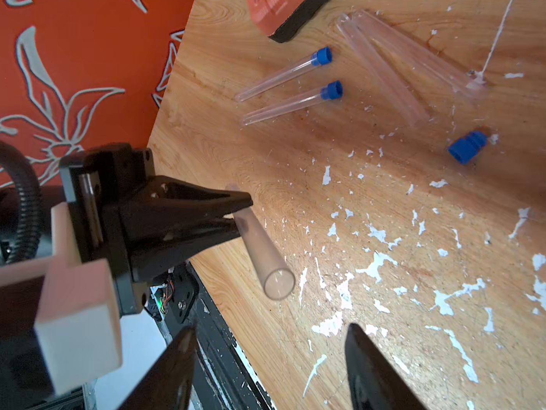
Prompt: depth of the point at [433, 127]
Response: Maybe 21.2 cm.

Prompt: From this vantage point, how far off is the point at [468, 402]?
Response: Approximately 18.5 cm.

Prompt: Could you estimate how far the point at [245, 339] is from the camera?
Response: That's 33.2 cm.

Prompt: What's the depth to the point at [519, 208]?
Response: 17.4 cm, roughly.

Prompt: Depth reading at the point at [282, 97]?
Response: Roughly 33.3 cm from the viewpoint.

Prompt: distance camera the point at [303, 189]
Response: Its depth is about 29.4 cm.

